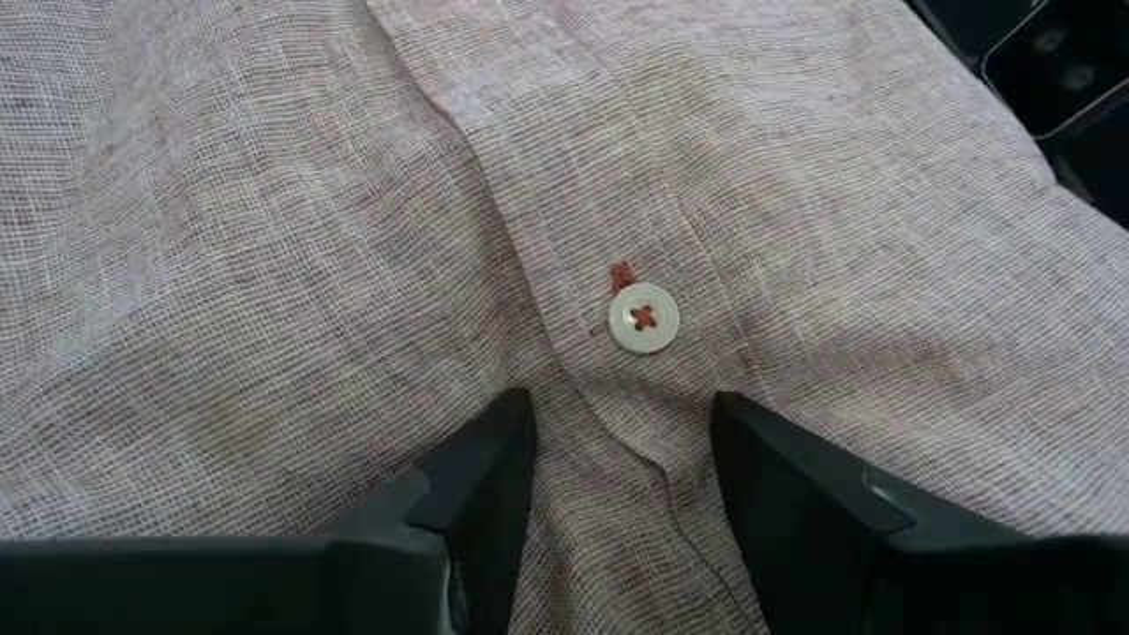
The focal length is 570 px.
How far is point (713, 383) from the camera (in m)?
0.107
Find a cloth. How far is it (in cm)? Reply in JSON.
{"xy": [336, 187], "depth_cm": 11.2}
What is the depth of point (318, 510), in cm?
9.9
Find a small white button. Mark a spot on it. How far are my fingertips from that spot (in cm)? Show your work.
Where the fingertips would meet: pixel (622, 422), depth ≈ 11.0 cm
Small white button: pixel (644, 318), depth ≈ 10.5 cm
Ahead = object depth - fingertip depth = 10.5 - 11.0 = -0.5 cm
Right of the fingertips ≈ 0.4 cm
Down from the fingertips ≈ -2.0 cm
Straight-line distance = sqrt(ahead^2 + right^2 + down^2) = sqrt((-0.5)^2 + 0.4^2 + (-2.0)^2) = 2.1 cm
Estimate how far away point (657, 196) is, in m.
0.110
